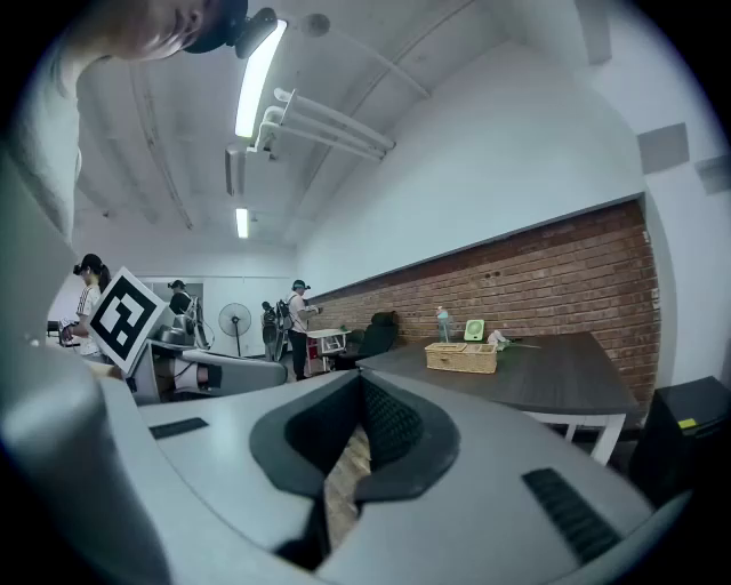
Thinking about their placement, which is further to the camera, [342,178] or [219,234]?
[219,234]

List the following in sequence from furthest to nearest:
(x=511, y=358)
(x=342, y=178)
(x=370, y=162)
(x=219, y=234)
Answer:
(x=219, y=234)
(x=342, y=178)
(x=370, y=162)
(x=511, y=358)

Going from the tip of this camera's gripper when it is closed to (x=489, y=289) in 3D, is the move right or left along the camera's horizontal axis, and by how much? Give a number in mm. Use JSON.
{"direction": "right", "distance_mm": 908}

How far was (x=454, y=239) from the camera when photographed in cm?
117.3

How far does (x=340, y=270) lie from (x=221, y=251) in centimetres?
363.8

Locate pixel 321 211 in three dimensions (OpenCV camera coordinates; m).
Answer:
(-0.877, -1.558, 3.290)

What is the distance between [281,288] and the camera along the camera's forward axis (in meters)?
4.531

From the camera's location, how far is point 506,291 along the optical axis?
38.71 inches

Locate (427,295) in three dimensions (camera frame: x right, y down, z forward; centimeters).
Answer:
(58.4, 6.6, 153.3)

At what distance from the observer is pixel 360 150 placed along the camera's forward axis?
166.2 centimetres

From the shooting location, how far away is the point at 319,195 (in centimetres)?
290.5

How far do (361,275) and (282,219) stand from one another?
272.3cm

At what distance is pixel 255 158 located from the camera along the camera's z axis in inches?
57.73

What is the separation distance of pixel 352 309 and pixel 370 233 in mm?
1178

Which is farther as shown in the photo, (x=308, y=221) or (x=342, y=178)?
(x=308, y=221)

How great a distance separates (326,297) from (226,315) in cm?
259.5

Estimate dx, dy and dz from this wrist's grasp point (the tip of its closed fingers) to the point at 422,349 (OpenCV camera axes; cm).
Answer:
(40.6, 36.9, 101.8)

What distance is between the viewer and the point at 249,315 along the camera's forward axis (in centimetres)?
382.3

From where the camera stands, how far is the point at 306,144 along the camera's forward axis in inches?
73.79

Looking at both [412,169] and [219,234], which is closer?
[412,169]

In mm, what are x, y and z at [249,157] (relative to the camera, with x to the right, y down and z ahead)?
(-1286, -1469, 1433)

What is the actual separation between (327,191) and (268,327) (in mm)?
2841

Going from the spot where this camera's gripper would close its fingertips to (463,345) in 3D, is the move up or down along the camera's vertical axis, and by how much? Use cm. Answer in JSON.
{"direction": "down", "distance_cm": 22.2}

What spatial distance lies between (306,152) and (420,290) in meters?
2.426

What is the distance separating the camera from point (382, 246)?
1.837 meters

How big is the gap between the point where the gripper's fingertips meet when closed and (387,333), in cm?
164.5

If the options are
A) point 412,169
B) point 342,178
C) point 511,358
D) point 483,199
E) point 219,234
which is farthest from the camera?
point 219,234
